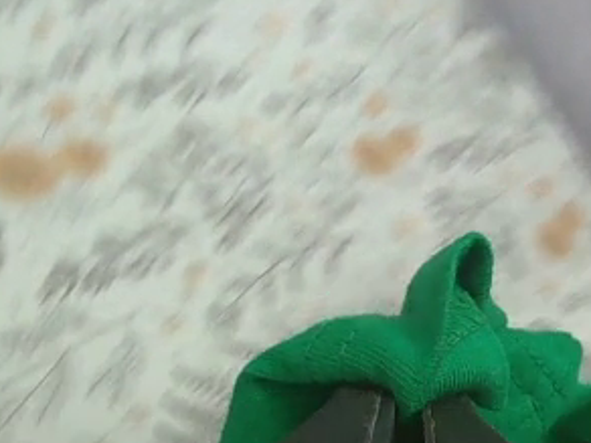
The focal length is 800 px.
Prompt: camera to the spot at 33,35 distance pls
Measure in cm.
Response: roughly 56.2 centimetres

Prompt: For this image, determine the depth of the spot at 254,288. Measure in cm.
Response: roughly 52.8 centimetres

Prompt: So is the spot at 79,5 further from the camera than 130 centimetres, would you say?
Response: no

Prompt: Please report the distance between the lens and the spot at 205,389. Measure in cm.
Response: roughly 47.8 centimetres

